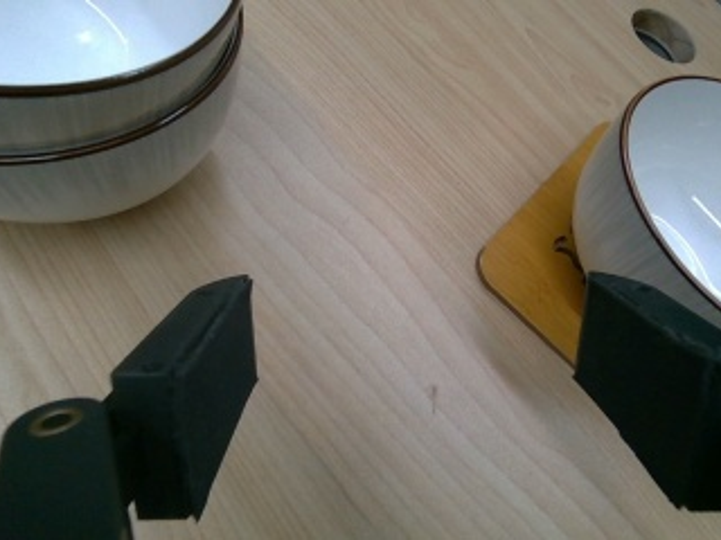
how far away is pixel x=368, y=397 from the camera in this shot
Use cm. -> 17.3 cm
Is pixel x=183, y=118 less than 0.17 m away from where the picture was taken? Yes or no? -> yes
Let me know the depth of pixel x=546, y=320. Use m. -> 0.200 m
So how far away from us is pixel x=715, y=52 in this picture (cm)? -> 32.0 cm
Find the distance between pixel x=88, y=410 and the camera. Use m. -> 0.065 m
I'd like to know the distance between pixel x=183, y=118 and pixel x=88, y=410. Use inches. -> 3.5 in
